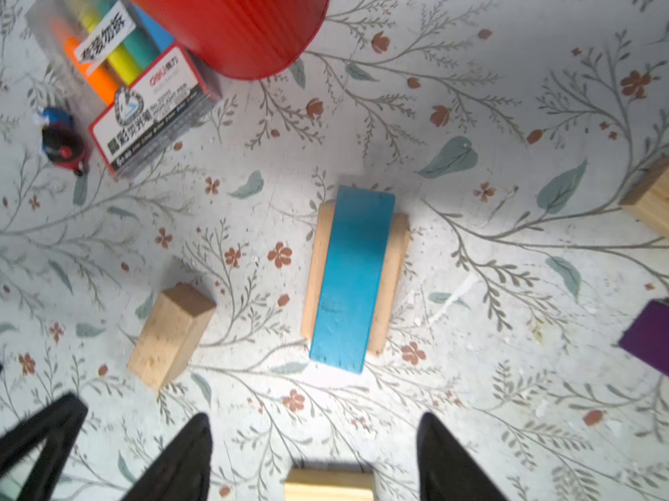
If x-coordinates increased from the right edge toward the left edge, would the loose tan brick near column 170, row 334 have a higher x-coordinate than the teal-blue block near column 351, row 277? yes
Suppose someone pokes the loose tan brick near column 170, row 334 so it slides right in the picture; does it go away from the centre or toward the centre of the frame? toward the centre
